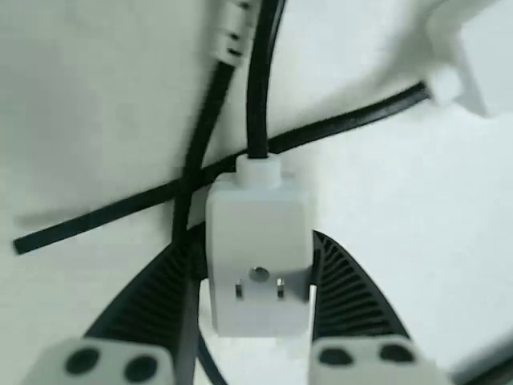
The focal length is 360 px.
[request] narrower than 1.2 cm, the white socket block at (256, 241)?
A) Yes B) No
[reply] B) No
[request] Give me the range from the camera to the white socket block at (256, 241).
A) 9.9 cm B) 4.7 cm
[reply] A) 9.9 cm
